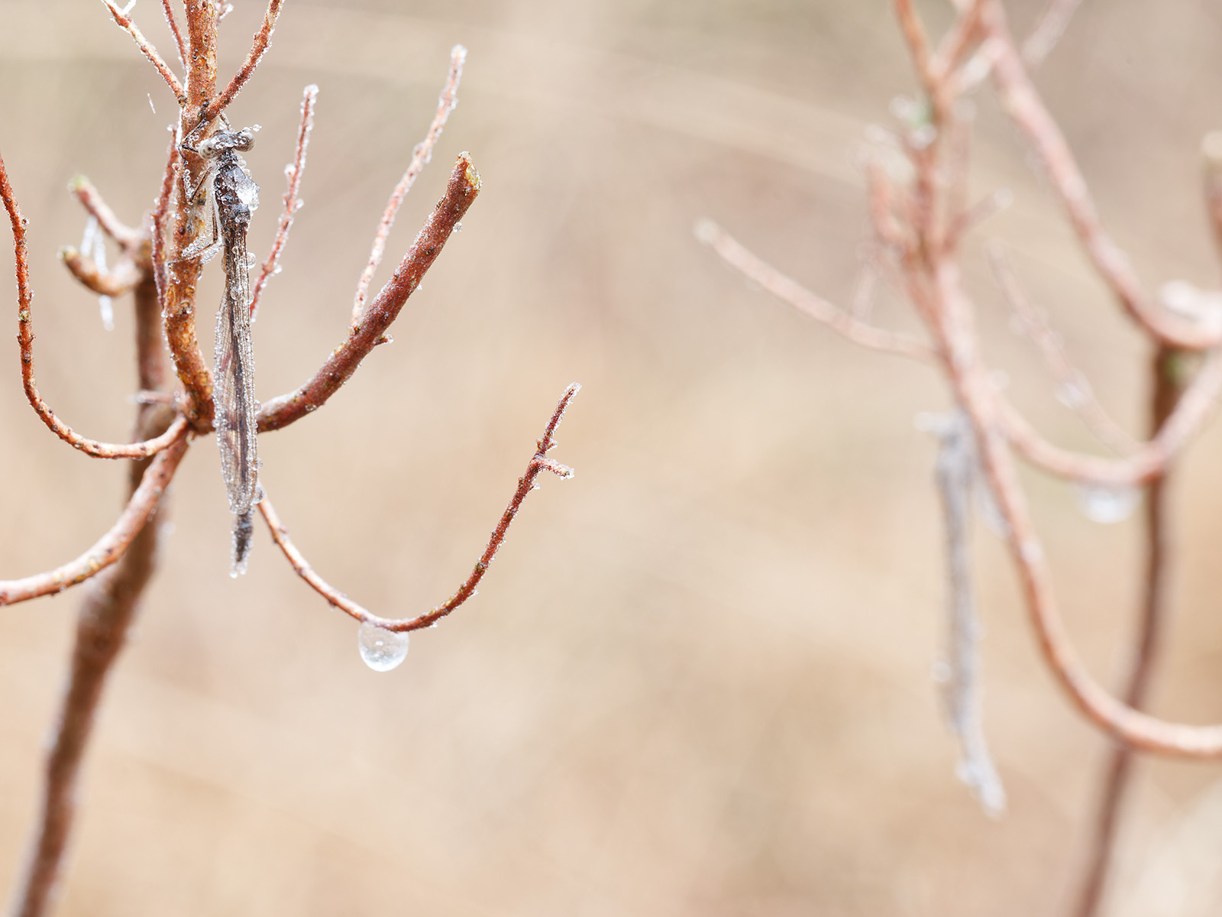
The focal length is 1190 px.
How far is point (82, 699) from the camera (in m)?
0.143
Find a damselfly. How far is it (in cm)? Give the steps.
Location: (235, 350)
Opposite edges: (220, 130), (242, 570)
Span in pixels = sqrt((242 - 220)^2 + (570 - 130)^2) = 441 px
Real span ≈ 3.6 cm
Distance from the camera = focal length * real span / span in pixels = 1190 * 3.6 / 441 = 9.7 cm
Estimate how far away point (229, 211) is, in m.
0.094
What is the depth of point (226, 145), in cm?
9.2
